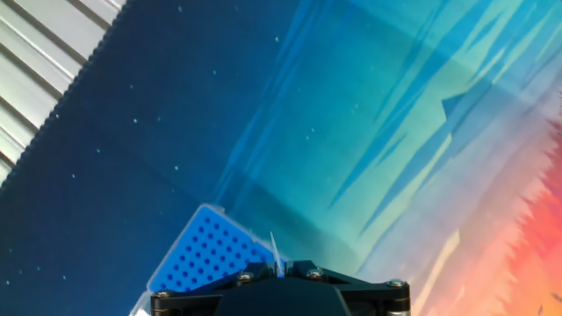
> What's the distance from my viewpoint to the surface at (91, 170)? [millimetres]
365 mm
> Based on this photo, what's the distance between the surface at (3, 262) and the surface at (547, 44)? [millimetres]
517 mm
> Please estimate how far the surface at (499, 280) lies from the surface at (91, 170). [millimetres]
362 mm
> How far is it from the surface at (202, 66) over to the surface at (432, 183)? [millimetres]
226 mm
> What's the z-distance of the surface at (432, 183) from the camera? [millimetres]
330 mm
> I want to know how far the surface at (499, 280) is from the camera. [millimetres]
319 mm
